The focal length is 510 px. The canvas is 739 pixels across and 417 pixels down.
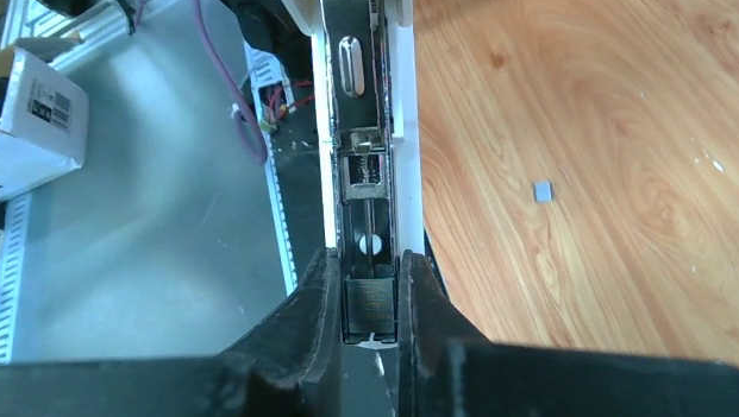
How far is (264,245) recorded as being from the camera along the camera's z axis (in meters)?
0.477

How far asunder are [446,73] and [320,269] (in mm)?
395

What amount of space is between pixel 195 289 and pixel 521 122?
1.100ft

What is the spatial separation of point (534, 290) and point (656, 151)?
13.8 centimetres

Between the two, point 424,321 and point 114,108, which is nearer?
point 424,321

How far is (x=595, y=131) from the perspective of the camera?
40.1 centimetres

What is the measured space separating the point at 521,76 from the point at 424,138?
101 millimetres

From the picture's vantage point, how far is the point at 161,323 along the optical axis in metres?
0.487

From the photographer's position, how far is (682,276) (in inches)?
13.26

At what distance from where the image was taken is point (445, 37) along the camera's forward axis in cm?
50.1

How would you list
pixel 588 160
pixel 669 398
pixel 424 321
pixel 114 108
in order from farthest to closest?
pixel 114 108, pixel 588 160, pixel 424 321, pixel 669 398

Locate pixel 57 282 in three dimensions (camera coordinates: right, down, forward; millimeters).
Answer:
(-348, 82, 568)

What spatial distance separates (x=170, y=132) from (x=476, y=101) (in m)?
0.358

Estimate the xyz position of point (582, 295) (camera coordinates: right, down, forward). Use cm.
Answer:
(14.9, 6.1, 35.6)

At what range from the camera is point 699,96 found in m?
0.380

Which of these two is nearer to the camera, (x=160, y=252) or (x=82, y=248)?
(x=160, y=252)

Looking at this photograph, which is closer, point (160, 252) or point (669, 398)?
point (669, 398)

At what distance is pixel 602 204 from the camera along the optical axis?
1.235ft

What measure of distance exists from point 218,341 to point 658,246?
1.182ft

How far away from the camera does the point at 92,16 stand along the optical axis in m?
0.780

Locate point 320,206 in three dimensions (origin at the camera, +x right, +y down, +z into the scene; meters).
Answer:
(-0.044, -0.002, 0.468)

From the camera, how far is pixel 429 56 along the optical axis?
0.499m

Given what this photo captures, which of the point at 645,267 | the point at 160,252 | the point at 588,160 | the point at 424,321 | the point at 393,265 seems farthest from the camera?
the point at 160,252
